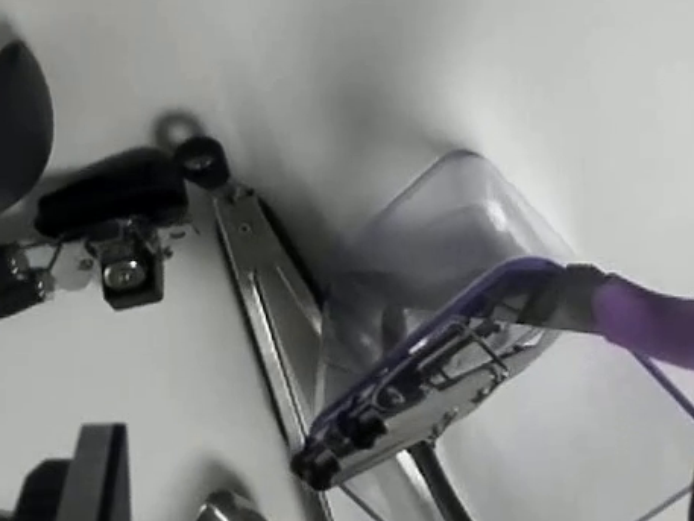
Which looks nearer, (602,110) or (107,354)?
(602,110)

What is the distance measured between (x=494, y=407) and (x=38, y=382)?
9.19 inches

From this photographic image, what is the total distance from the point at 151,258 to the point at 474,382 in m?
0.172

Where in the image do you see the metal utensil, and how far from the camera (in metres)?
(433,388), 0.361 metres

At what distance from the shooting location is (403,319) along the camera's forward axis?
0.507 metres

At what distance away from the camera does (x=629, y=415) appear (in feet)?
1.752

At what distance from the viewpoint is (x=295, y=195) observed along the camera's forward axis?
1.619 ft

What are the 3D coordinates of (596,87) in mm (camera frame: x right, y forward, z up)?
(107, 481, 75)

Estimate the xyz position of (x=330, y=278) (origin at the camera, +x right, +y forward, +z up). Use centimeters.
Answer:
(-0.9, 50.7, -0.9)

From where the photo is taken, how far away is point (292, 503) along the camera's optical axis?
1.799 feet

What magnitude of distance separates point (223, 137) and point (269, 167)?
0.083 feet

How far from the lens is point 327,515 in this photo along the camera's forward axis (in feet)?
1.801

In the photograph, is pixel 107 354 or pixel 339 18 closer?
pixel 339 18

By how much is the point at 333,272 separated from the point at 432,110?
89 millimetres

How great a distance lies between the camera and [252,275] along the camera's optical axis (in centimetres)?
49.5

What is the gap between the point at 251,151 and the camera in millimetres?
486

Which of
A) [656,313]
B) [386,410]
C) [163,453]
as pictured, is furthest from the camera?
[163,453]

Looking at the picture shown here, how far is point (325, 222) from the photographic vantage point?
1.635ft
